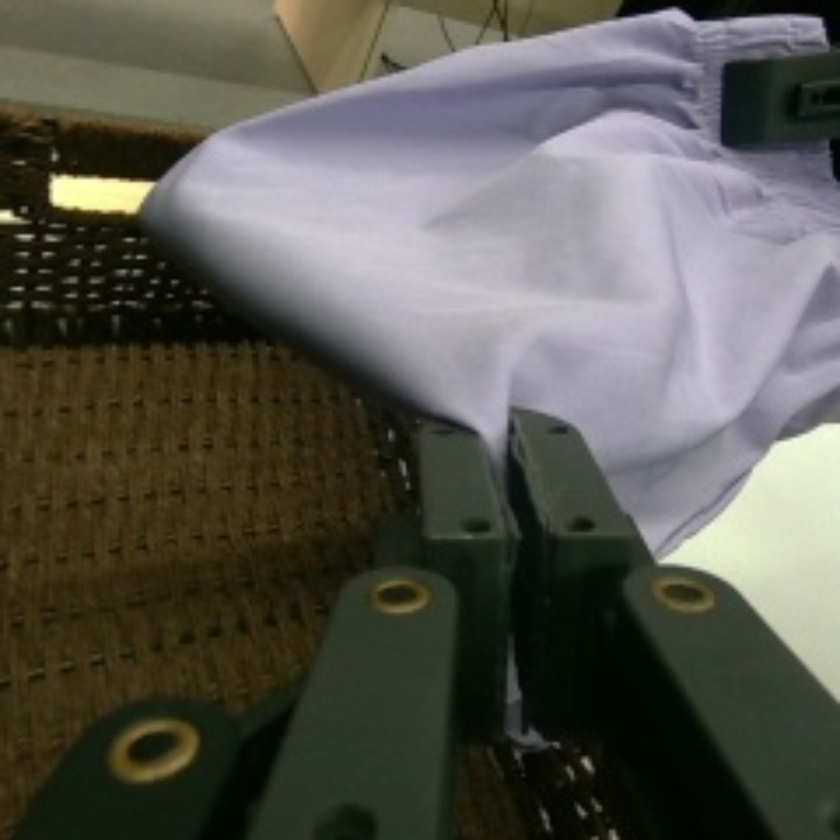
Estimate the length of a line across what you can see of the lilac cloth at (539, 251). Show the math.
Actual size ≈ 12.8 cm
Opposite edges: (452, 58), (672, 543)
Size in pixels = √((672 − 452)² + (543 − 58)²) = 533 px
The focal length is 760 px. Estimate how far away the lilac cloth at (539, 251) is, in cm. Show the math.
Distance from the camera = focal length × actual size / size in pixels = 760 × 12.8 / 533 = 18.3 cm
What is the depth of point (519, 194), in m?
0.17
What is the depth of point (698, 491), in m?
0.16
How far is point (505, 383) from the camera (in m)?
0.12
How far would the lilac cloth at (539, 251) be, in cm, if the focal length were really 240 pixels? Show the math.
Distance from the camera = focal length × actual size / size in pixels = 240 × 12.8 / 533 = 5.8 cm
